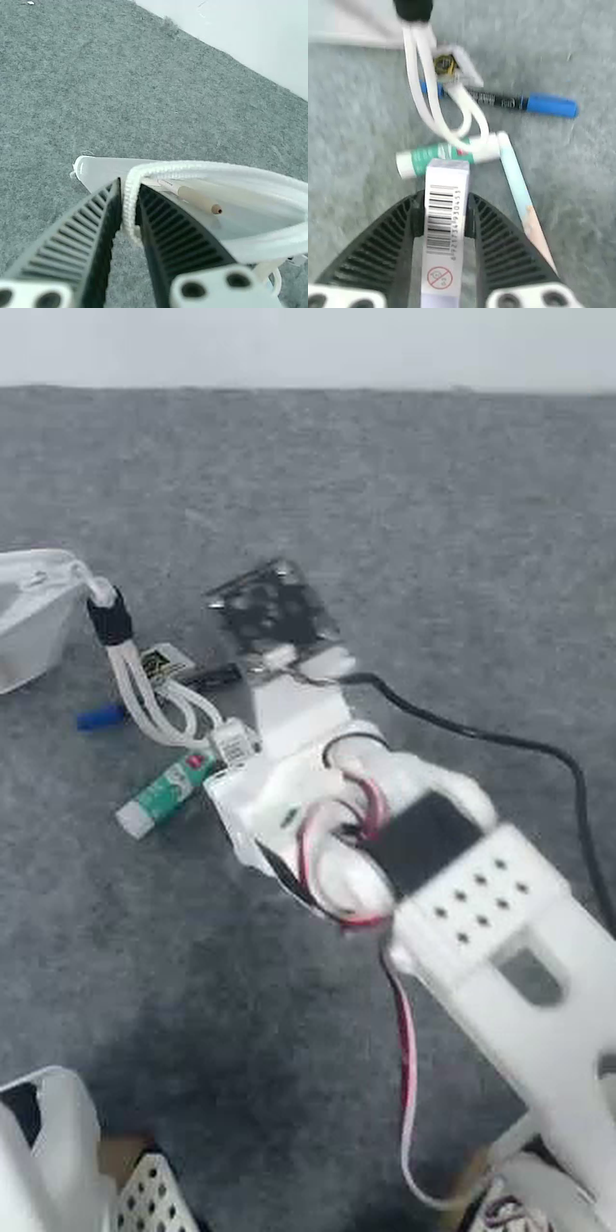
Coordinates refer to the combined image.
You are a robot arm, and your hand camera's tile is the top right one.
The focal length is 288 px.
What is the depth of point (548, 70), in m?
0.25
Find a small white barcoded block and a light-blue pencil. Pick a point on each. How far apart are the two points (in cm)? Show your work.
Small white barcoded block: at (442, 221), depth ~ 12.3 cm
Light-blue pencil: at (521, 202), depth ~ 21.7 cm
Gap in the image plane ~ 5.3 cm
Depth gap = 21.7 - 12.3 = 9.4 cm
Straight-line distance = sqrt(gap in the image plane**2 + depth gap**2) = sqrt(5.3**2 + 9.4**2) = 10.8 cm
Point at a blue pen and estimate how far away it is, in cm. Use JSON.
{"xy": [509, 102], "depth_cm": 24.1}
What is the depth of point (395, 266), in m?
0.09
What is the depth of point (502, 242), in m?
0.10
